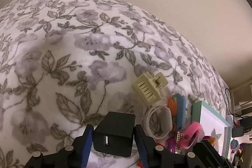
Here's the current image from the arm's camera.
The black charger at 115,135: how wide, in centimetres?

Approximately 4.0 centimetres.

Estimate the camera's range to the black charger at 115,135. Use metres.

Estimated at 0.102 metres.

